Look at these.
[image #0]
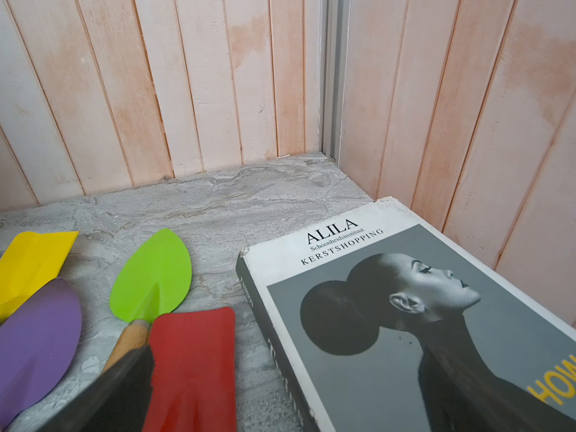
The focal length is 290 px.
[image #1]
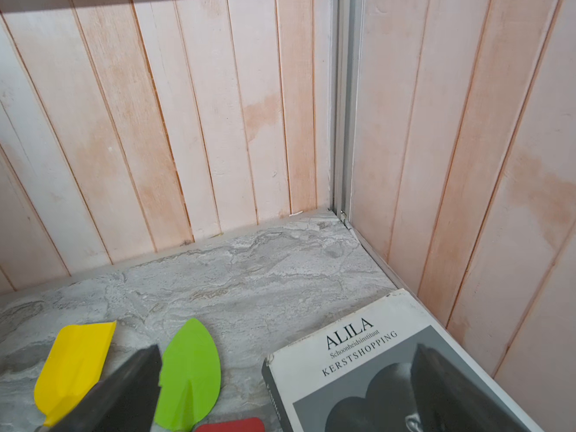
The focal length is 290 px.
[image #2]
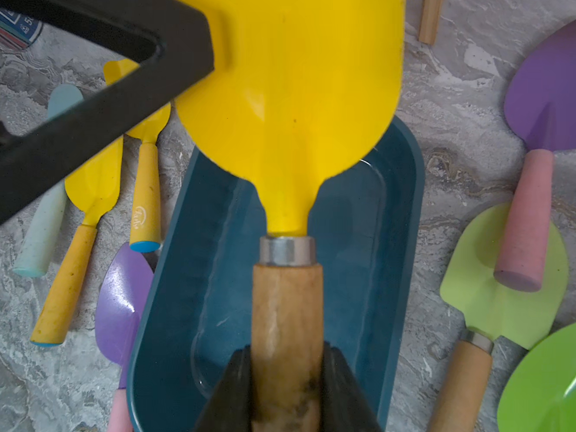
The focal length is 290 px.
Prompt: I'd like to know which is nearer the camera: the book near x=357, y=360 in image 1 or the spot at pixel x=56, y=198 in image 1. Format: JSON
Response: {"estimate": "book near x=357, y=360 in image 1"}

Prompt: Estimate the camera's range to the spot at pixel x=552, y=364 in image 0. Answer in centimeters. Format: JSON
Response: {"estimate_cm": 17.4}

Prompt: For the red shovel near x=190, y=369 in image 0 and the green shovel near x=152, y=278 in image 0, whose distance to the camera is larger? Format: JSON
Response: {"estimate": "green shovel"}

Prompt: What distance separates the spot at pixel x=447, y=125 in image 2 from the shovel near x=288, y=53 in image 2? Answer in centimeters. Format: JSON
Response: {"estimate_cm": 22.0}

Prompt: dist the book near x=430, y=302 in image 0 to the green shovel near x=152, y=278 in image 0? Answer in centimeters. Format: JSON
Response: {"estimate_cm": 24.8}

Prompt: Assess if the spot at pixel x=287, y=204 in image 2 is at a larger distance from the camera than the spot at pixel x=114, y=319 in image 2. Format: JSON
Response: {"estimate": false}

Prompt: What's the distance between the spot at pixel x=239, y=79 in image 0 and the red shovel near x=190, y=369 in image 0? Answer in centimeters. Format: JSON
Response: {"estimate_cm": 38.3}

